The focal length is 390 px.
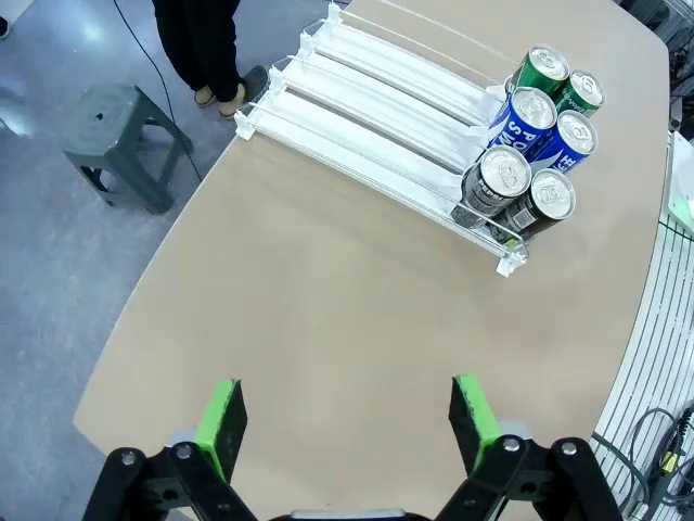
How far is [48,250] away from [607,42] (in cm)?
194.0

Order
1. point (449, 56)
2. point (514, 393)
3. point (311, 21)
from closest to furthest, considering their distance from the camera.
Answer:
1. point (514, 393)
2. point (449, 56)
3. point (311, 21)

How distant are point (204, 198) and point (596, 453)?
74.0cm

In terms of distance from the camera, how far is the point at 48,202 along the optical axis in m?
1.324

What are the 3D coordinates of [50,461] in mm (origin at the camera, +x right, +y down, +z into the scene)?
(-1218, 811, 1100)

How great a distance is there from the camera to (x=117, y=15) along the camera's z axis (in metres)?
1.545

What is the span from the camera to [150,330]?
41.2 centimetres

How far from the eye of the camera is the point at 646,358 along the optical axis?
22.30 inches

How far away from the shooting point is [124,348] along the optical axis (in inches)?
15.98

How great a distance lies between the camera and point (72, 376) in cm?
119.4

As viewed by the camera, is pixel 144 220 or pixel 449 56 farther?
pixel 144 220

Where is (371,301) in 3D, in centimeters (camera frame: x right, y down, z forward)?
(2.5, 4.2, 43.3)

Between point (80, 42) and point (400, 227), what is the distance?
216.6cm

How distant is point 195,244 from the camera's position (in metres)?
0.435

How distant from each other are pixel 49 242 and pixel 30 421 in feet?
2.505

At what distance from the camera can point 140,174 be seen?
1.115 meters

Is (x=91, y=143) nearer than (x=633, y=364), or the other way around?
(x=633, y=364)

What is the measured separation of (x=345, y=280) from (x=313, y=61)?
305mm

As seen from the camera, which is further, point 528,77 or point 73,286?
point 73,286

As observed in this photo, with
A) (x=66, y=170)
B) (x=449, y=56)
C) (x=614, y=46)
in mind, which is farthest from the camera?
(x=66, y=170)

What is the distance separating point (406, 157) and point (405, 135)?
3.1cm

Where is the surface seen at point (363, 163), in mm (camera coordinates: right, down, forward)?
(18, -120, 461)

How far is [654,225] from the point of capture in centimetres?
47.6
